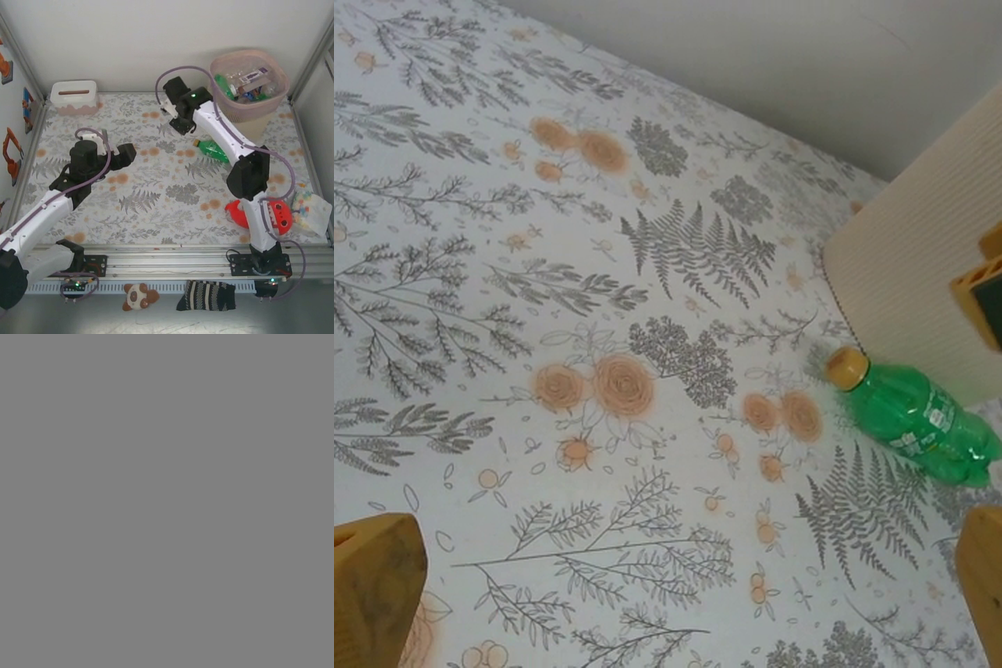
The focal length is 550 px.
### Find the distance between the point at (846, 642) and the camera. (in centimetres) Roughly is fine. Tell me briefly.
34 centimetres from the camera.

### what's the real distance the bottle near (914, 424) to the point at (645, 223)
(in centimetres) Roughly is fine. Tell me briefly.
About 25 centimetres.

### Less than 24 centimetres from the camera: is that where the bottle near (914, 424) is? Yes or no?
no

